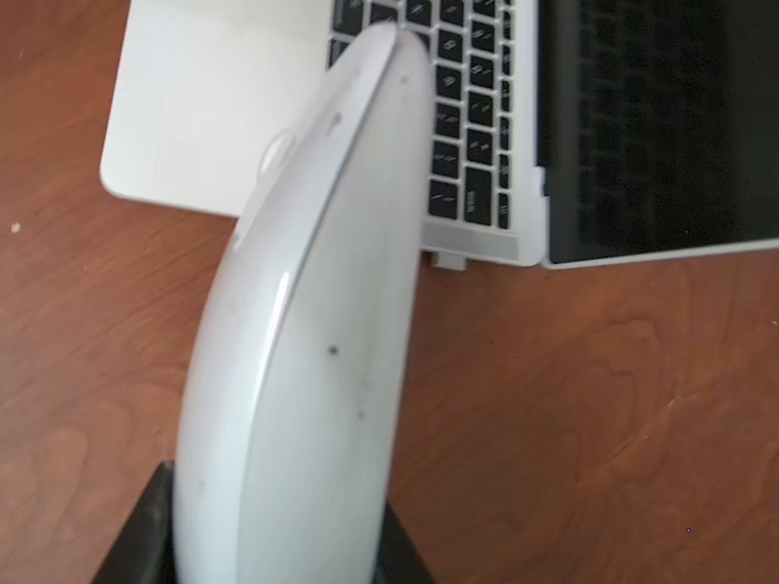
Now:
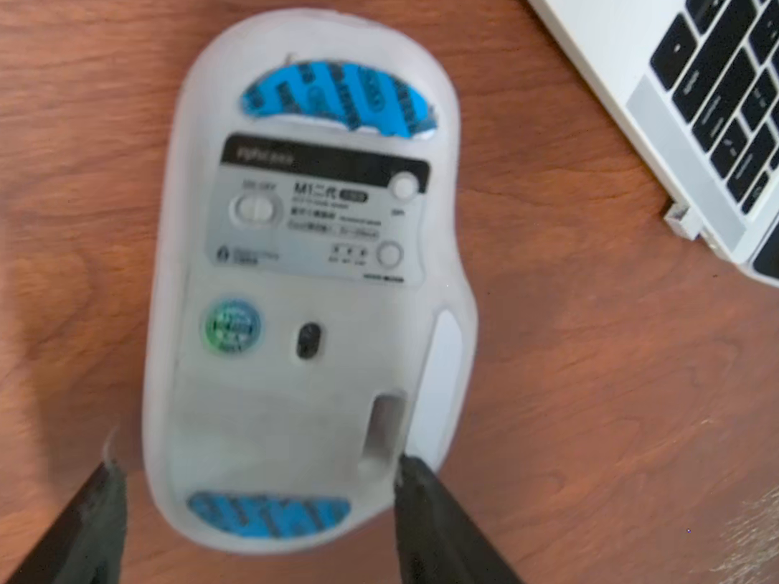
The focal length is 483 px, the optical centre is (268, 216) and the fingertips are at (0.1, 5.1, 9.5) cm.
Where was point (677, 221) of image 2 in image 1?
[438, 265]
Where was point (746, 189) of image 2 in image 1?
[489, 213]
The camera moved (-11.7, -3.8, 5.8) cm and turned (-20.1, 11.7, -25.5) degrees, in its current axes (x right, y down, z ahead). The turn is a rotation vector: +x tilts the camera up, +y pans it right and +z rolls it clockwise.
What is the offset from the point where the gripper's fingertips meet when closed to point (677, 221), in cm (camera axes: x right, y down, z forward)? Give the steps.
Same point in image 1: (438, 265)
Lens distortion: small
Corrected for the turn = (438, 265) rotated by (20.1, -11.7, 25.5) degrees = (337, 145)
Parallax in x = 337 − 677 = -340 px
Pixels from centre = 337 − 268 = 69 px
Depth = (focal length × move right − pixels from centre × move ahead) ÷ parallax = (483 × (-11.7) − 69 × 5.8) ÷ (-340) = (-5651.1 − 400.2) ÷ (-340) = -6051.3 ÷ (-340) = 17.8 cm
Right of the camera = (x − centre x) × depth ÷ focal length = (677 − 268) × 17.8 ÷ 483 = 15.1 cm
Down from the camera = (y − centre y) × depth ÷ focal length = (221 − 216) × 17.8 ÷ 483 = 0.2 cm
From the fingertips = (right, down, depth) − fingertips = (15.1, 0.2, 17.8) − (0.1, 5.1, 9.5) = (15.0, -4.9, 8.3) cm
Between the fingers? no
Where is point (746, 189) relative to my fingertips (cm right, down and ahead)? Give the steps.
Same point in image 1: (489, 213)
Lens distortion: small
Corrected for the turn = (489, 213) rotated by (20.1, -11.7, 25.5) degrees = (403, 121)
Parallax in x = 403 − 746 = -343 px
Pixels from centre = 403 − 268 = 135 px
Depth = (focal length × move right − pixels from centre × move ahead) ÷ parallax = (483 × (-11.7) − 135 × 5.8) ÷ (-343) = (-5651.1 − 783) ÷ (-343) = -6434.1 ÷ (-343) = 18.8 cm
Right of the camera = (x − centre x) × depth ÷ focal length = (746 − 268) × 18.8 ÷ 483 = 18.6 cm
Down from the camera = (y − centre y) × depth ÷ focal length = (189 − 216) × 18.8 ÷ 483 = -1.1 cm
From the fingertips = (right, down, depth) − fingertips = (18.6, -1.1, 18.8) − (0.1, 5.1, 9.5) = (18.5, -6.2, 9.3) cm
Between the fingers? no
